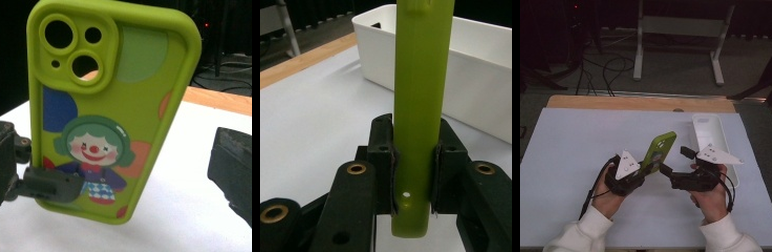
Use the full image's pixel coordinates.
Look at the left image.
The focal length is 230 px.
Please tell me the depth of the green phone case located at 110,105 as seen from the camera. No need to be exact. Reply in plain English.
I'd estimate 0.12 m.

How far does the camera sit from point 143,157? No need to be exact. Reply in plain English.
It's about 0.14 m away.

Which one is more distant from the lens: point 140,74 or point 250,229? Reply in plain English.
That's point 250,229.

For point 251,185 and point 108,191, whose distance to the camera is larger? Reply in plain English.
That would be point 108,191.

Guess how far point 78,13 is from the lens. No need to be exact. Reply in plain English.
About 0.09 m.

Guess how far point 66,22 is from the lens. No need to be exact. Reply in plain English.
0.10 m or so.

